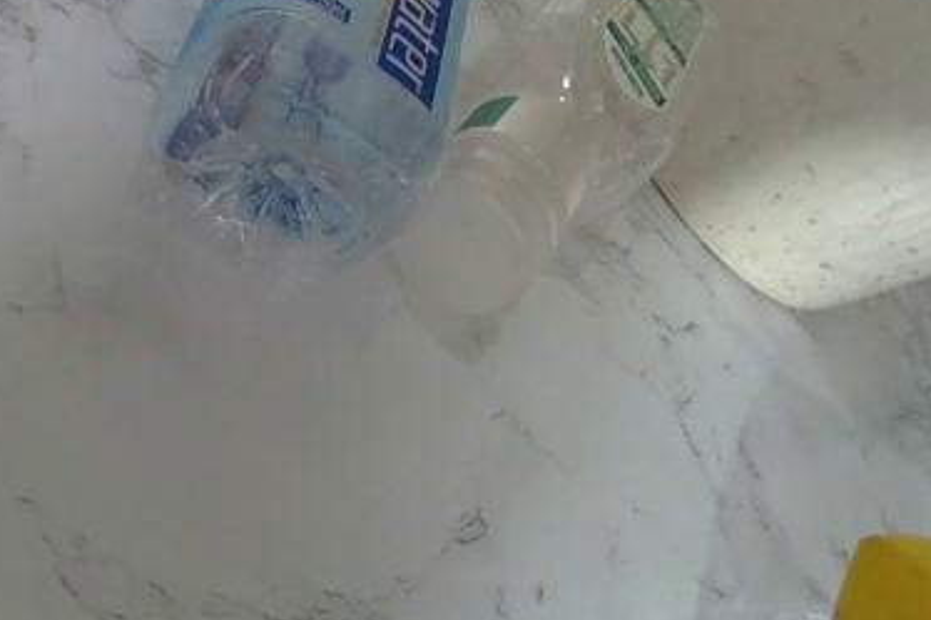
Question: Fingertips to the blue-capped bottle near [304, 100], what's the distance, in centimetres?
Answer: 11.3 centimeters

